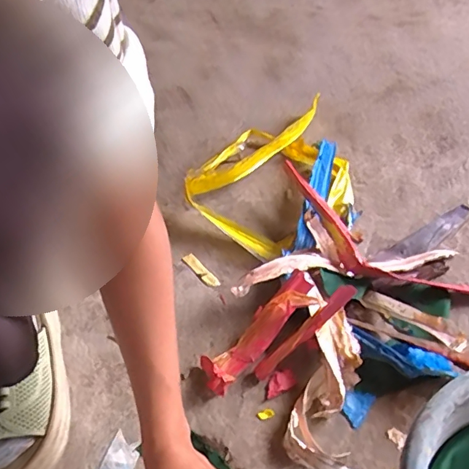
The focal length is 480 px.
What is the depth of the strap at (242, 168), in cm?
72.8
